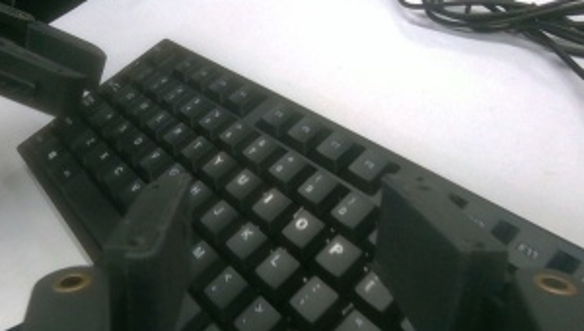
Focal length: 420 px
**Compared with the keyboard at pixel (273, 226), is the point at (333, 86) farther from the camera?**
yes

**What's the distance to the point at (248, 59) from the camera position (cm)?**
29.7 cm

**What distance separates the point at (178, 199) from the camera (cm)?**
8.6 cm

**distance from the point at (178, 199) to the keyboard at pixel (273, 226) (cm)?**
9.3 cm

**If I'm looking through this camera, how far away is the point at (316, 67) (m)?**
0.277 m

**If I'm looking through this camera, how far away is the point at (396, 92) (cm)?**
24.7 cm

